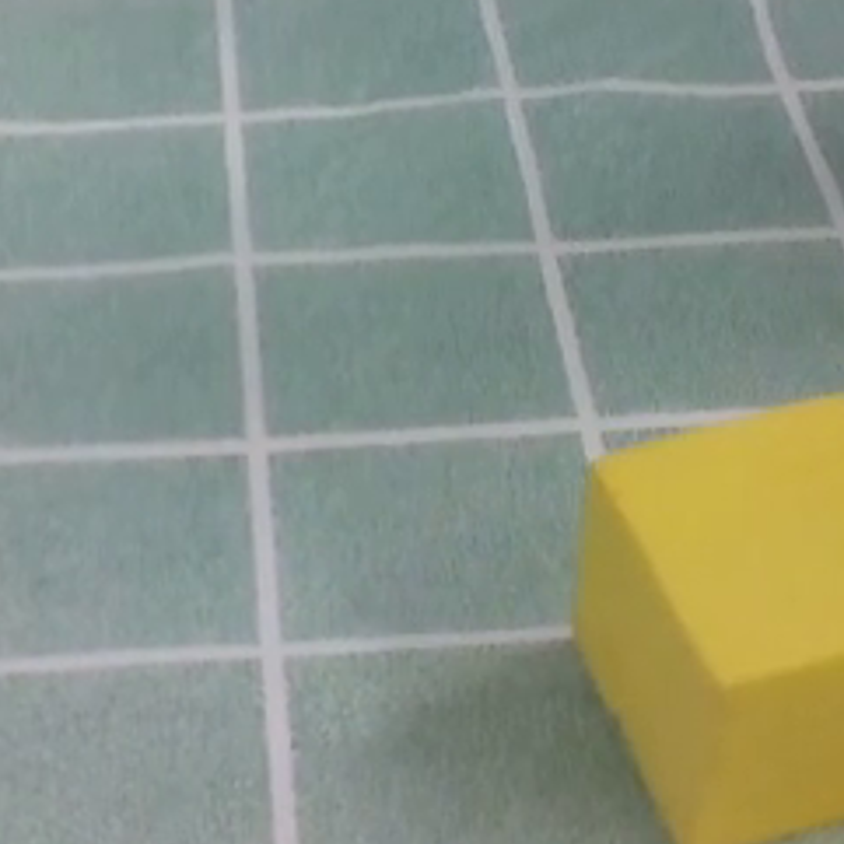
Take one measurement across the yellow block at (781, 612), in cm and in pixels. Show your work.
Actual size ~ 4.9 cm
Edges: (729, 423), (841, 824)
Size in the image = sqrt((841 - 729)**2 + (824 - 423)**2) = 416 px
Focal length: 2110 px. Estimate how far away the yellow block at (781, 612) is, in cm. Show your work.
Depth = focal length * actual size / size in the image = 2110 * 4.9 / 416 = 24.9 cm
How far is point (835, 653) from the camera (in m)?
0.22
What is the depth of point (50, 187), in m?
0.34
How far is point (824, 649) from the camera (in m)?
0.22
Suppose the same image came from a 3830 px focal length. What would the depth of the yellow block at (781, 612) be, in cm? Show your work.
Depth = focal length * actual size / size in the image = 3830 * 4.9 / 416 = 45.1 cm
